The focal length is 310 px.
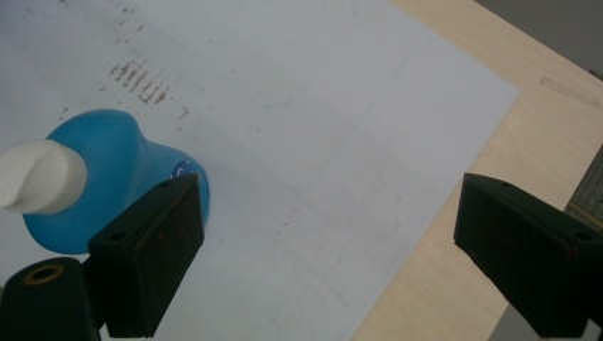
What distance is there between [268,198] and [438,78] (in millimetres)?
226

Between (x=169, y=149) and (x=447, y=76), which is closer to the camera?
(x=169, y=149)

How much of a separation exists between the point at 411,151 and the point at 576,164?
177mm

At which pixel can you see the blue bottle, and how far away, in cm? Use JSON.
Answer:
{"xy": [107, 176], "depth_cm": 15.4}

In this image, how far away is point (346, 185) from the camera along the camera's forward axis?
319 mm

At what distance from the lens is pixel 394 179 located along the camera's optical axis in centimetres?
31.9

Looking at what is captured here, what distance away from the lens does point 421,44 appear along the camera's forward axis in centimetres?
34.4

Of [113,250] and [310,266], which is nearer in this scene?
[113,250]

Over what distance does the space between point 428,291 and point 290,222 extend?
0.498 feet

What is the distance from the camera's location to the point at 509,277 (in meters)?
0.077

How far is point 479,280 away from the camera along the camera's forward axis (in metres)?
0.308

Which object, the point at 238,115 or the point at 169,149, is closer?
the point at 169,149

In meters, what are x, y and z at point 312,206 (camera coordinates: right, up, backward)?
(0.011, -0.037, -0.316)

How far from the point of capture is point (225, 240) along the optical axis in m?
0.311

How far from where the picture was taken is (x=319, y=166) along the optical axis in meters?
0.323

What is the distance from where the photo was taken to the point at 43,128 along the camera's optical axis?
34.9 centimetres

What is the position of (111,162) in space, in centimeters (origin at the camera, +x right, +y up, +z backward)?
(-9.6, 0.4, -15.7)

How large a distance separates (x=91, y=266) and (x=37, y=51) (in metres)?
0.441
